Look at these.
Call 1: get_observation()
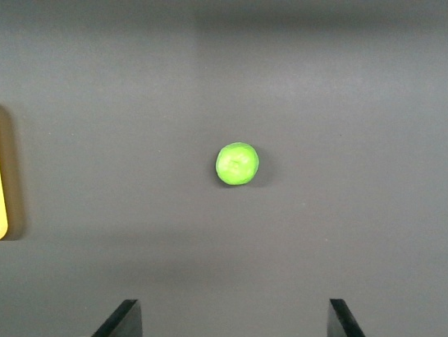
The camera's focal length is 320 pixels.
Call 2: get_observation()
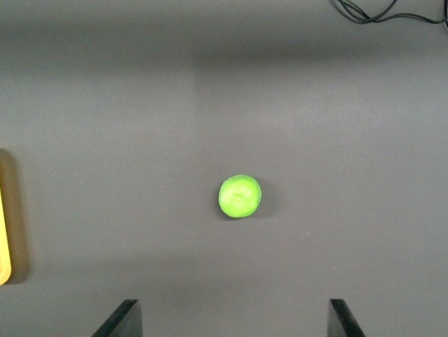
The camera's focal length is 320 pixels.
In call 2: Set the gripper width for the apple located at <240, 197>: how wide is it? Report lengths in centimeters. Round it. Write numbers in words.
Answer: Seven centimetres
